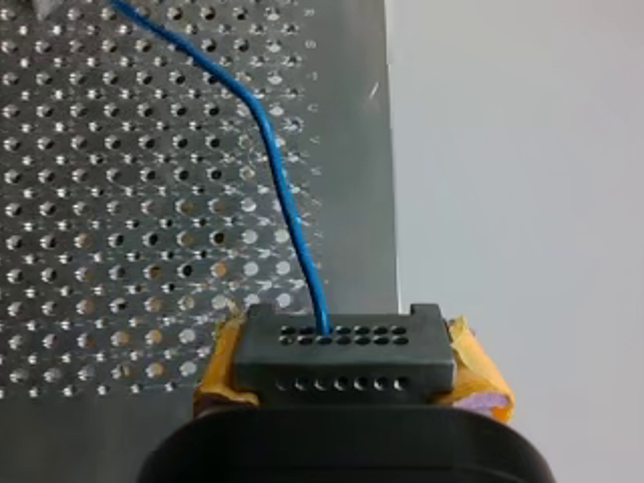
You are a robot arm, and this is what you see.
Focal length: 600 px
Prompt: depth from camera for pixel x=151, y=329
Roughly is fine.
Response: I'd estimate 37 cm.

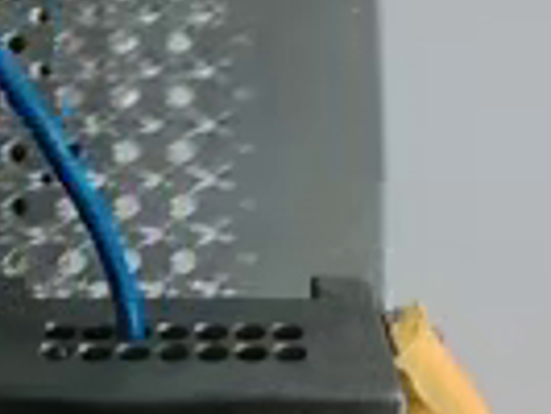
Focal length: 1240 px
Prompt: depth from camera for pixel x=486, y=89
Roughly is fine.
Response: I'd estimate 46 cm.

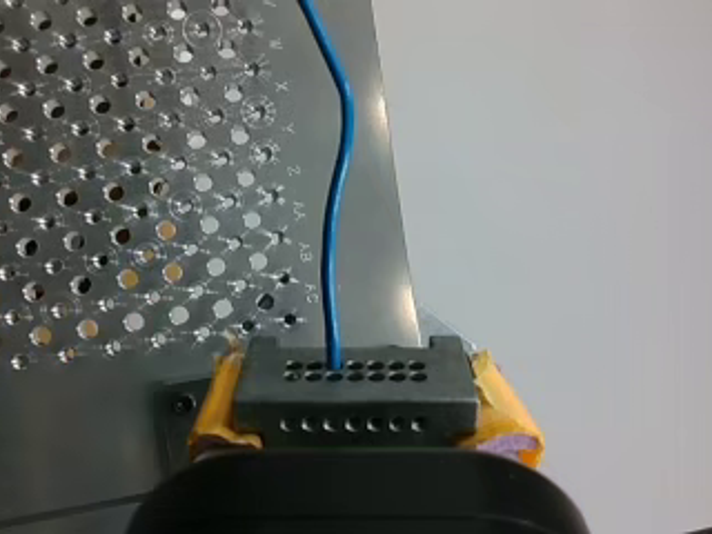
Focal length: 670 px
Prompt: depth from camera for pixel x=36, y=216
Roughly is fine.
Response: I'd estimate 30 cm.

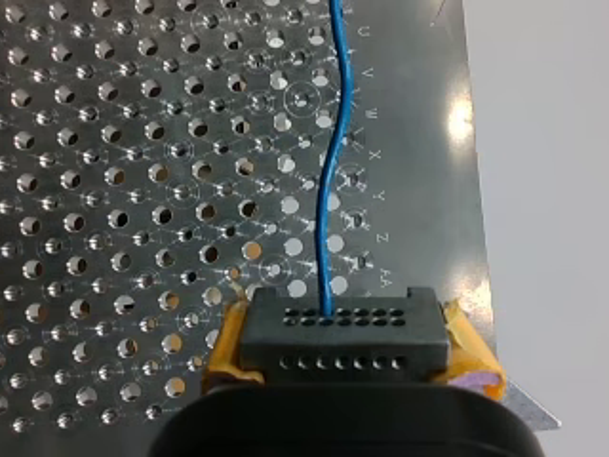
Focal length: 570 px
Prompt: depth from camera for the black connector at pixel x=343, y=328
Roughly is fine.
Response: I'd estimate 11 cm.

